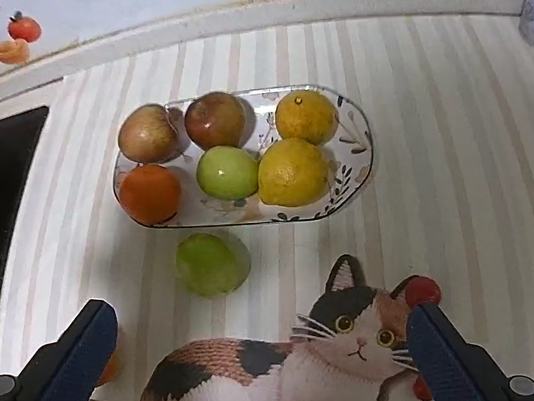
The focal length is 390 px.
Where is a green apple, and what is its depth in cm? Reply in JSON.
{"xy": [211, 264], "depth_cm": 32.5}
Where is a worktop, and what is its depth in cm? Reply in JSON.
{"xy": [481, 161], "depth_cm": 35.9}
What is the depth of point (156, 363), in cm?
34.3
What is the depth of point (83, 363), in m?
0.089
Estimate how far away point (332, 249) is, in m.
0.357
